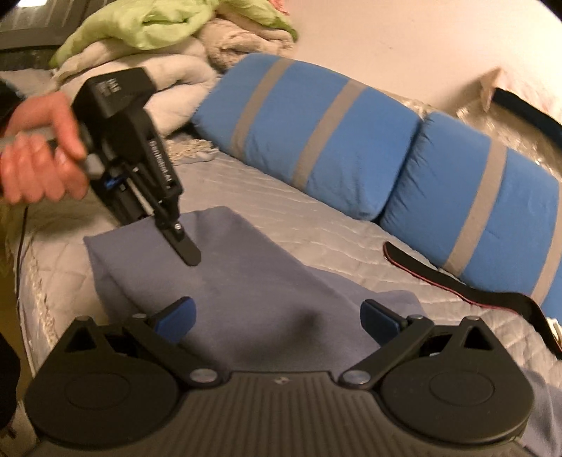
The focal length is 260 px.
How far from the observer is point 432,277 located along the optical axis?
1.321ft

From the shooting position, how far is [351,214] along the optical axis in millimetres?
558

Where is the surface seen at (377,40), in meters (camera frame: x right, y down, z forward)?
(0.381, -0.756, 0.740)

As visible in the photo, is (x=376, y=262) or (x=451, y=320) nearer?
(x=451, y=320)

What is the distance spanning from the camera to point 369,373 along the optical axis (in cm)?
5.6

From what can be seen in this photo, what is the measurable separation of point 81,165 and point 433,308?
1.566 ft

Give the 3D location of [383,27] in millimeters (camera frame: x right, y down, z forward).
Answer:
(406, -814, 703)

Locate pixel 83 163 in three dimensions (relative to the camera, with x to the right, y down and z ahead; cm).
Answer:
(-17.6, -6.6, 17.9)

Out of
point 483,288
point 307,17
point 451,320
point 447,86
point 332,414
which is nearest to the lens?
point 332,414

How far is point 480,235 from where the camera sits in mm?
405

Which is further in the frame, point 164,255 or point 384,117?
point 384,117

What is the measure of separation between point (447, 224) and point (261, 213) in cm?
36.8

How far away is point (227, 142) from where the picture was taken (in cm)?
67.7

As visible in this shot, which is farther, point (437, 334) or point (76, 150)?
point (76, 150)

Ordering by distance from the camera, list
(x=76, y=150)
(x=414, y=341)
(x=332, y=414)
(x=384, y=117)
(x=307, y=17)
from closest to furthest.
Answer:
(x=332, y=414) < (x=414, y=341) < (x=76, y=150) < (x=384, y=117) < (x=307, y=17)

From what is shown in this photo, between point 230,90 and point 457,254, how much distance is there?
27.77 inches

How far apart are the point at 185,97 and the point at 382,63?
0.71 m

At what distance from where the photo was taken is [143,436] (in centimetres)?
3.3

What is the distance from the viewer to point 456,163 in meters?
0.44

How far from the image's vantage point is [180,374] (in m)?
0.06

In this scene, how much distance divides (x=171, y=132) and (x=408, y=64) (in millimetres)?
842

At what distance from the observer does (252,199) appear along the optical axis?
0.50 m

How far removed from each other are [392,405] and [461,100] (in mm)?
979
